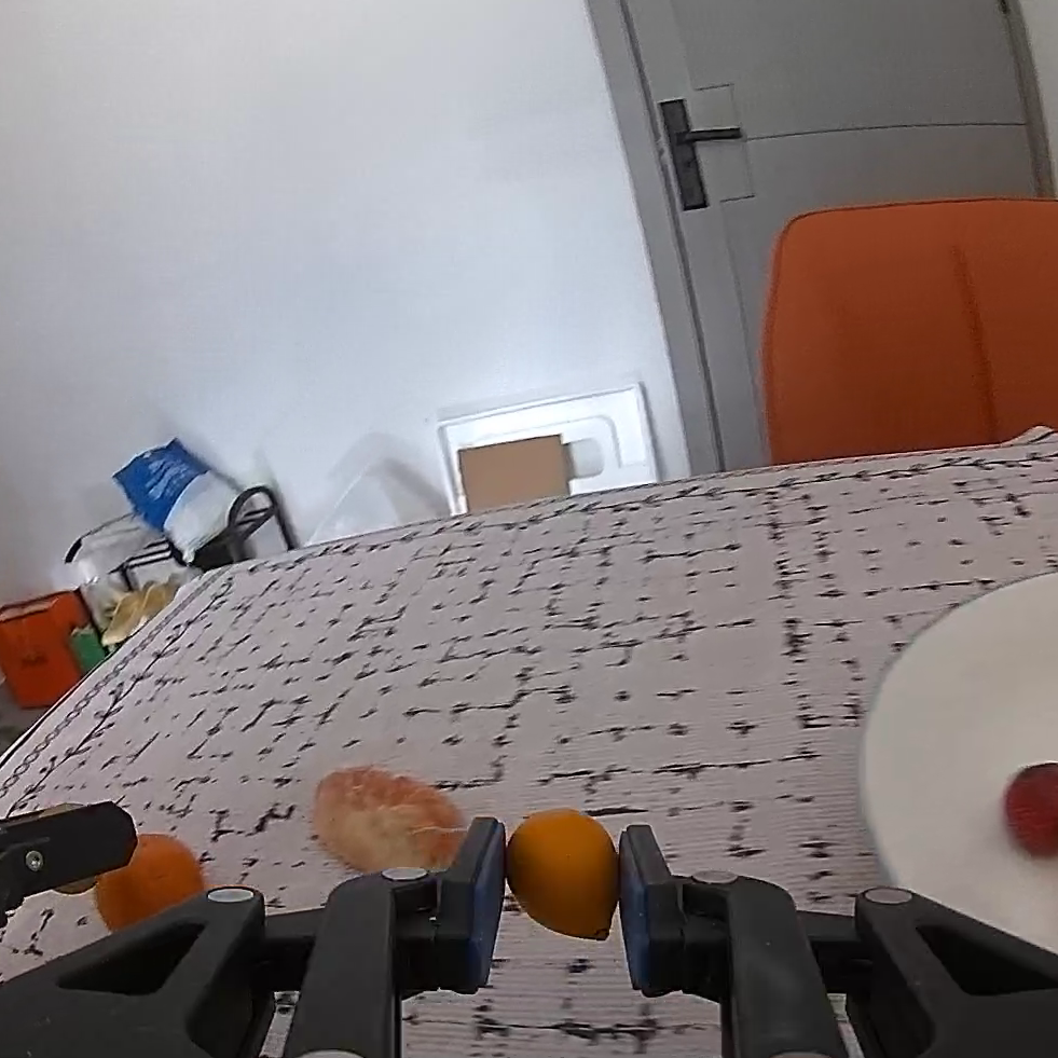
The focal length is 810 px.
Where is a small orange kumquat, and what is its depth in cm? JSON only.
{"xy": [564, 871], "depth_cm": 12.1}
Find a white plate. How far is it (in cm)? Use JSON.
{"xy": [956, 681], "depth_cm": 22.6}
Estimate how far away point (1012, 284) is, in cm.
63.0
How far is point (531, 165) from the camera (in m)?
1.43
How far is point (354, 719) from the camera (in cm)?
33.4
